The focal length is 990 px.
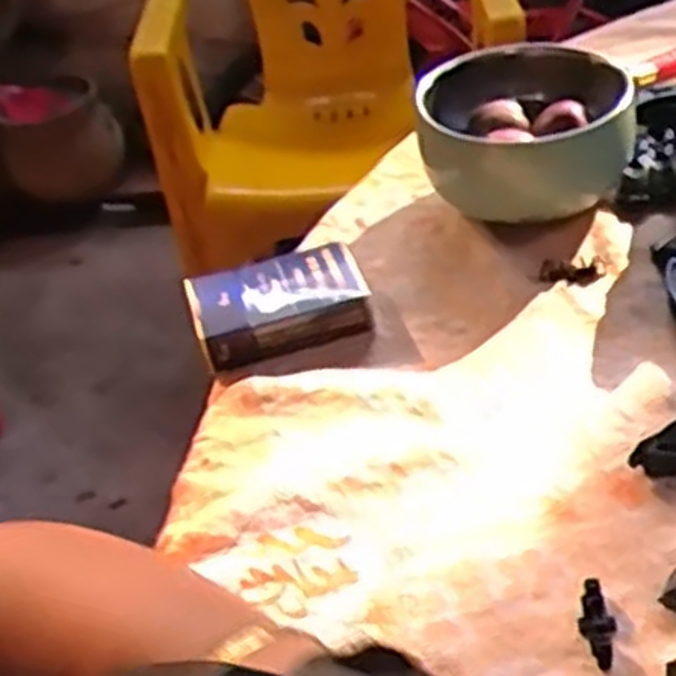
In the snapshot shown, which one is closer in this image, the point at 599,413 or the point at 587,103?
the point at 599,413

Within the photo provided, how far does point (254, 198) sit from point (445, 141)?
3.232 ft

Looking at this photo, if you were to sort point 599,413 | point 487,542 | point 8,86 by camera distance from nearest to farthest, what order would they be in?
point 487,542 < point 599,413 < point 8,86

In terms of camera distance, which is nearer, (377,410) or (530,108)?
(377,410)

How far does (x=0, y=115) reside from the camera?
216.4 centimetres

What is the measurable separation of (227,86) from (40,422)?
765mm

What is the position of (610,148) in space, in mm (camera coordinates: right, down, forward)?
(149, -103, 535)

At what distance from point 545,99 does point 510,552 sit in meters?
0.289

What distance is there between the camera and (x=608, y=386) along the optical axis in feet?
1.513

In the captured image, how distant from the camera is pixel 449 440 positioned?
45.0 cm

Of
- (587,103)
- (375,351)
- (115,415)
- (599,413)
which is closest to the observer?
(599,413)

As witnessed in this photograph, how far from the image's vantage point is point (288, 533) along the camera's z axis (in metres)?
0.421

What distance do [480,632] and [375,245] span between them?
26.5 cm

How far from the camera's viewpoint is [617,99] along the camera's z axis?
52.4cm

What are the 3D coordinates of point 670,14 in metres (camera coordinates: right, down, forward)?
(0.266, -0.259, 0.780)

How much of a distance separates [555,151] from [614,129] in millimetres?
38

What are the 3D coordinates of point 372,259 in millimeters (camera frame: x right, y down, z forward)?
(20, -45, 565)

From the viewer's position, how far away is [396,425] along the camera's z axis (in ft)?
1.506

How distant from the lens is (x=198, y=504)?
0.441 metres

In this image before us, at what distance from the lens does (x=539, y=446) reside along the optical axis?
439 millimetres

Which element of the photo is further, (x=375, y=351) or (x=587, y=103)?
(x=587, y=103)

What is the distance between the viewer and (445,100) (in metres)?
0.591

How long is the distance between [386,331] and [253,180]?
1177mm
